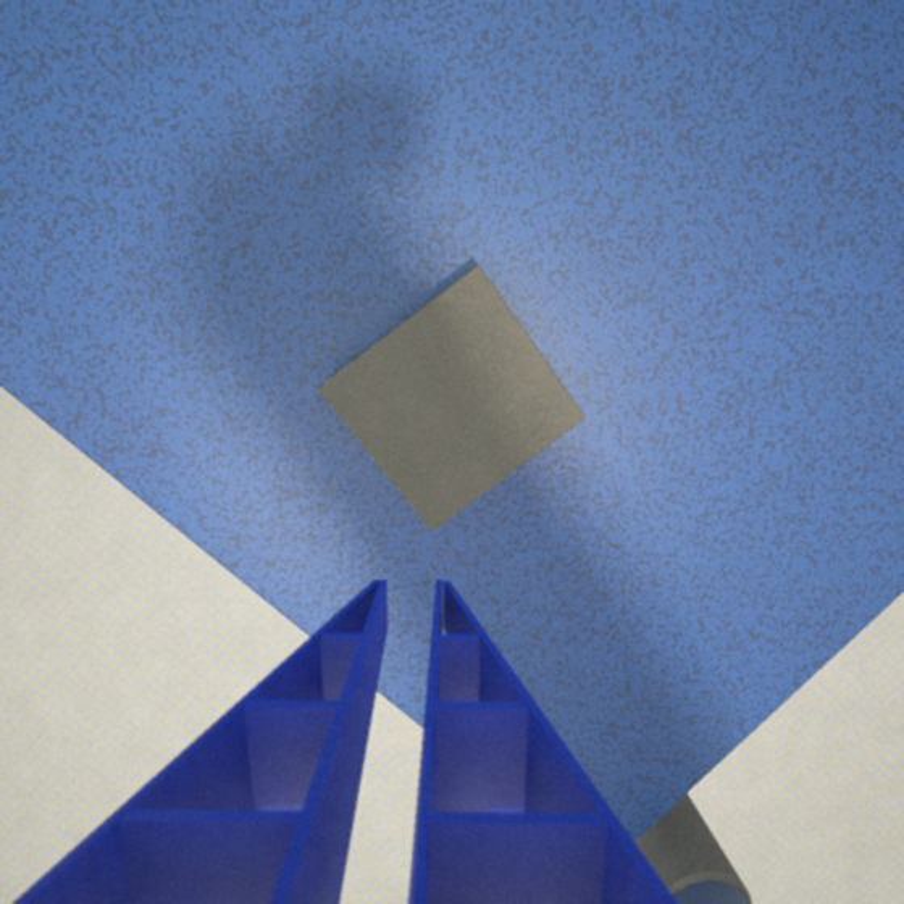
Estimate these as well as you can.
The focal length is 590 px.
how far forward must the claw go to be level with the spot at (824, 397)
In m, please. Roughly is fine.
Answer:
The spot at (824, 397): 0.33 m.
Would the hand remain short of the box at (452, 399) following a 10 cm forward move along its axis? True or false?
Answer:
True
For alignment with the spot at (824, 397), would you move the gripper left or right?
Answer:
For the spot at (824, 397), it's right.
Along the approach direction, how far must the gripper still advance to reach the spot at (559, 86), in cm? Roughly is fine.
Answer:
Looks like 33 cm.
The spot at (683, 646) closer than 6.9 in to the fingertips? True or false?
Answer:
False
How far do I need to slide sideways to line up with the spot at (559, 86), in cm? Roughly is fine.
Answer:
Roughly 8 cm to the right.
